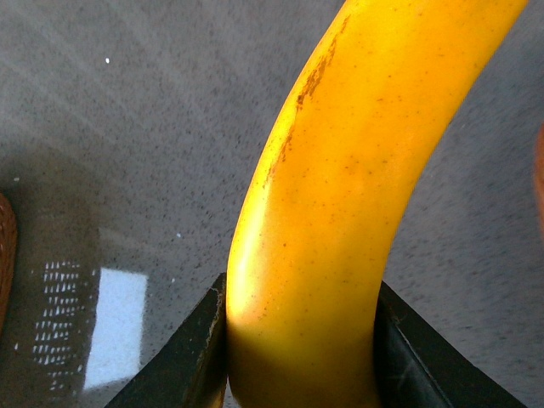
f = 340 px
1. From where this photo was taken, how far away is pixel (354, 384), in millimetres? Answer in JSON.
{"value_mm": 75}
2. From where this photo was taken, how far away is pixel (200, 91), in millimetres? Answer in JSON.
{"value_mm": 323}
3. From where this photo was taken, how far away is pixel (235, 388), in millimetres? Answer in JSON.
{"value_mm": 81}
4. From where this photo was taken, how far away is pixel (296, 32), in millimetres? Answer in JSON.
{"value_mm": 319}
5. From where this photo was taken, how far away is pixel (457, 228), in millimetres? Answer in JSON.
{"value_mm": 237}
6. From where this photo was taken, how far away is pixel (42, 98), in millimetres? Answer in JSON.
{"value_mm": 370}
